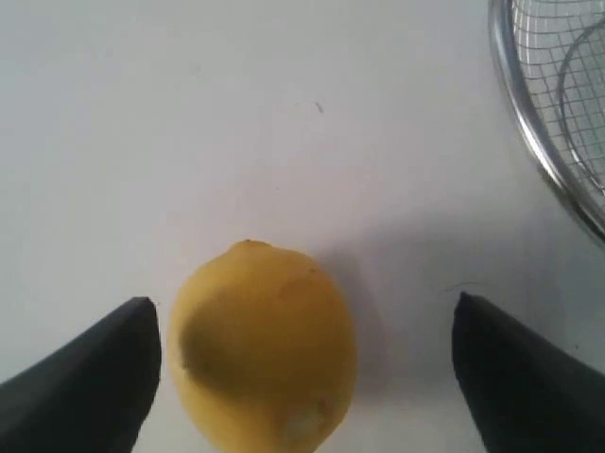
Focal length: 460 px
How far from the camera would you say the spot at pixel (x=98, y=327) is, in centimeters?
9.8 centimeters
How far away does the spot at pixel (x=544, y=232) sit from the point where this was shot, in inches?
7.4 inches
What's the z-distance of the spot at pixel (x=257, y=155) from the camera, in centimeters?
19.2 centimeters
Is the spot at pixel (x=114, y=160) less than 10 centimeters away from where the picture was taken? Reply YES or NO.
NO
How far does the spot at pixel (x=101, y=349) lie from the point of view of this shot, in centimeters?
8.9 centimeters
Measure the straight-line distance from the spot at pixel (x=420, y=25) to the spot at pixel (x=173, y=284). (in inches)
6.1 inches
